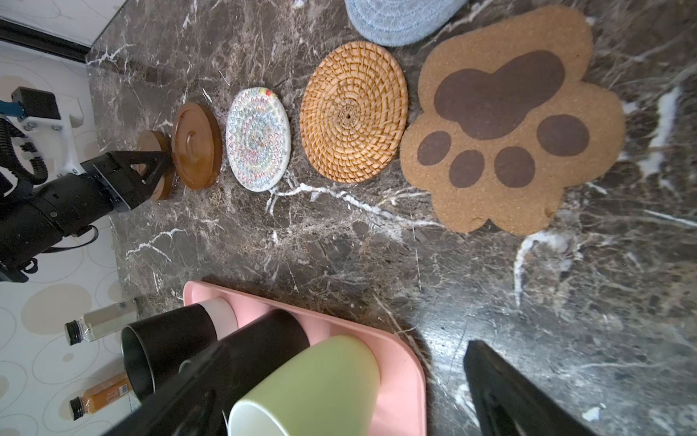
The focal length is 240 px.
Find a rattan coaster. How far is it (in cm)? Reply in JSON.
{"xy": [354, 108], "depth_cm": 20.4}
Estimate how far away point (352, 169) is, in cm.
20.9
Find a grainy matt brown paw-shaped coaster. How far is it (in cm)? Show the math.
Location: (516, 132)
Edges: (468, 33), (548, 224)
Size in the image = sqrt((548 - 468)^2 + (224 - 33)^2) = 207 px
True size ≈ 12.0 cm
Distance from the camera = focal length * true size / size in the image = 240 * 12.0 / 207 = 13.9 cm
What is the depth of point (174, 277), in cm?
43.2
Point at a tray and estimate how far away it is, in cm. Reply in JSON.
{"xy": [400, 407], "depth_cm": 21.3}
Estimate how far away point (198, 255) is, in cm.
37.8
